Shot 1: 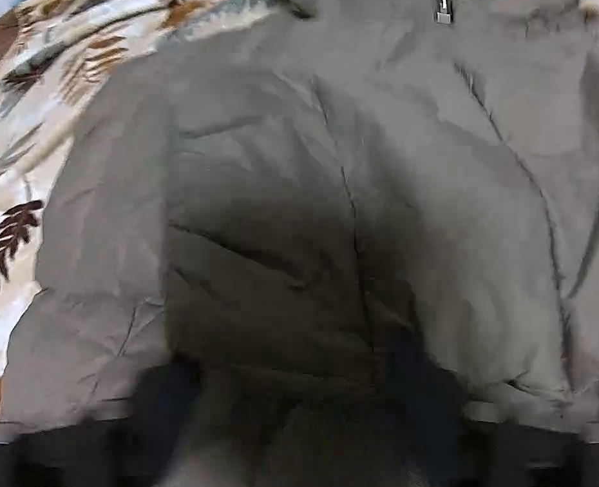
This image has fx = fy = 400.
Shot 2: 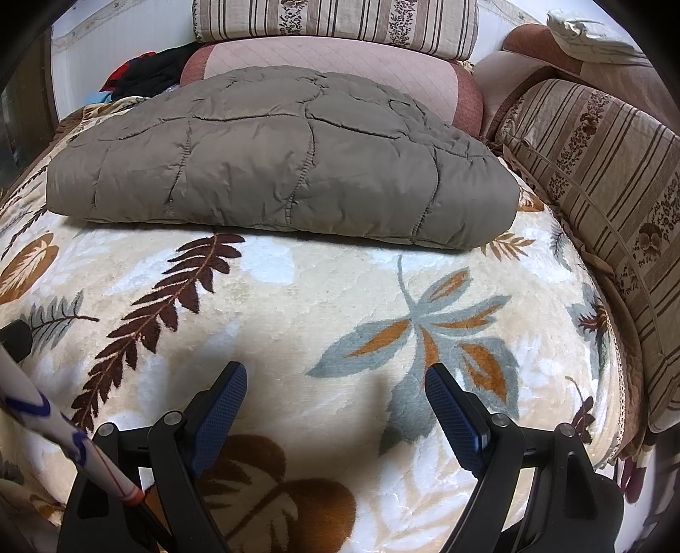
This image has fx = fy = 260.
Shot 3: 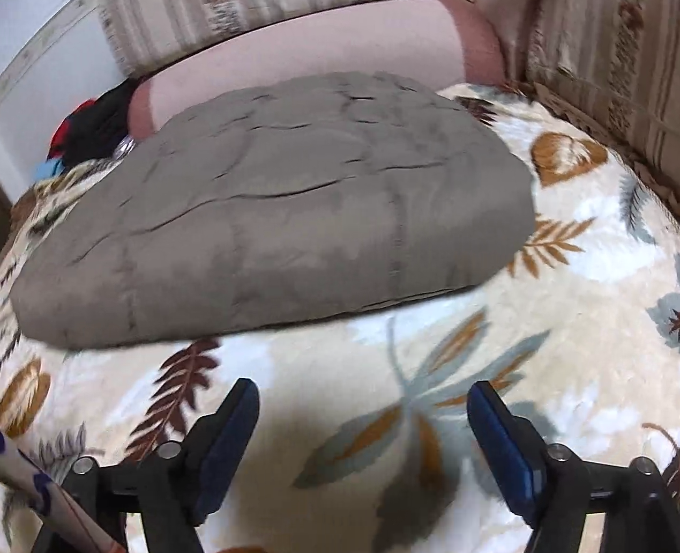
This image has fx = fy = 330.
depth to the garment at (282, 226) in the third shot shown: 19.7cm
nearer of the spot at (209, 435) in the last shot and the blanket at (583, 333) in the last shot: the spot at (209, 435) in the last shot
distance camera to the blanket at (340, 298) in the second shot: 18.8cm
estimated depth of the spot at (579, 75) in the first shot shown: 17.7cm
